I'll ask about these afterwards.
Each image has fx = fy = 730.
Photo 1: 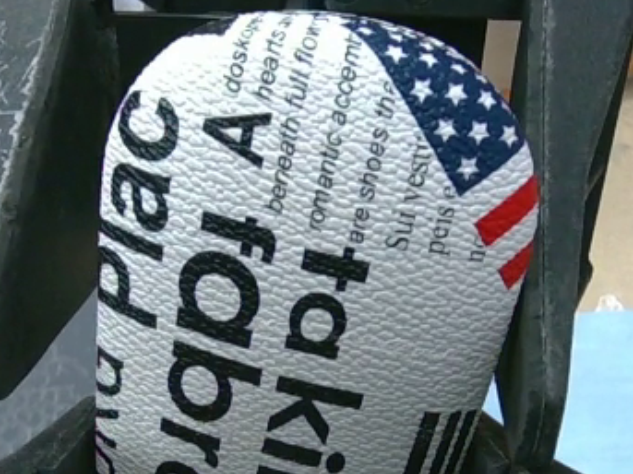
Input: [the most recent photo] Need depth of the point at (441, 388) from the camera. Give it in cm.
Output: Relative to the camera, the point at (441, 388) sits at a depth of 10.2 cm.
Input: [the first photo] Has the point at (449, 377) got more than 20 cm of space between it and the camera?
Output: No.
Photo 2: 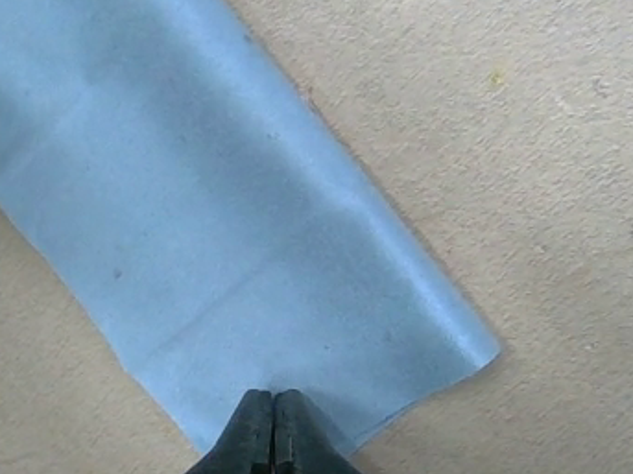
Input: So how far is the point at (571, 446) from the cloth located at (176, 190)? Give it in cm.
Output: The segment joining the point at (571, 446) and the cloth located at (176, 190) has a length of 9.2 cm.
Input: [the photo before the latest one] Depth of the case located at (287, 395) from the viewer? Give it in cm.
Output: Seen from the camera, the case located at (287, 395) lies at a depth of 10.3 cm.
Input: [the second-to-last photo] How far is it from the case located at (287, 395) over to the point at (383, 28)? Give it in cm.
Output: The case located at (287, 395) and the point at (383, 28) sit about 5.1 cm from each other.
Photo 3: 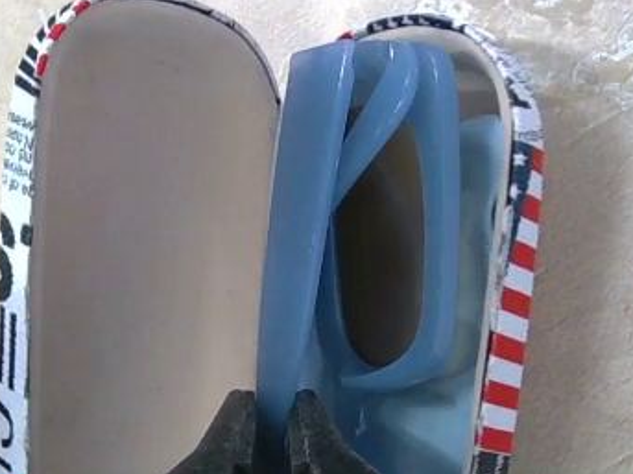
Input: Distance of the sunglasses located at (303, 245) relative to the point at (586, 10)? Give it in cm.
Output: The point at (586, 10) and the sunglasses located at (303, 245) are 7.1 cm apart.
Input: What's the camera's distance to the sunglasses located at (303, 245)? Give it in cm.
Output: Seen from the camera, the sunglasses located at (303, 245) lie at a depth of 12.9 cm.
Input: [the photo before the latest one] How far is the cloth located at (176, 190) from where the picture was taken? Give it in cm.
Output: From the lens, the cloth located at (176, 190) is about 14.8 cm away.
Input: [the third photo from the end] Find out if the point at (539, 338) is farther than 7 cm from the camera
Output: Yes.
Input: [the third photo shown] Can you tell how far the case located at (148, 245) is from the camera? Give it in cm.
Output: The image puts the case located at (148, 245) at a depth of 13.2 cm.
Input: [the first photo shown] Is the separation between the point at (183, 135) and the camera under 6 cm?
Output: No.
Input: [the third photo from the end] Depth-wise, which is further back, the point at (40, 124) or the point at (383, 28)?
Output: Given the point at (40, 124) and the point at (383, 28), the farther one from the lens is the point at (40, 124).
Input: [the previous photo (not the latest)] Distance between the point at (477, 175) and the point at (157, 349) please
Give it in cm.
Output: Taking depth into account, the point at (477, 175) and the point at (157, 349) are 7.5 cm apart.
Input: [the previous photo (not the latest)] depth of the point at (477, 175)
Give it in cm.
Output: The point at (477, 175) has a depth from the camera of 13.4 cm.
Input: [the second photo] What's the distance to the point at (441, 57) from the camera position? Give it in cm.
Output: The distance between the camera and the point at (441, 57) comes out to 13.3 cm.
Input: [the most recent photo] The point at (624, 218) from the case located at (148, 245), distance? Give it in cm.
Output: The Euclidean distance from the point at (624, 218) to the case located at (148, 245) measures 8.9 cm.
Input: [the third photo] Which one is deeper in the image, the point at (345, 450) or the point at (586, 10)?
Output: Of the point at (586, 10) and the point at (345, 450), the more remote from the camera is the point at (586, 10).
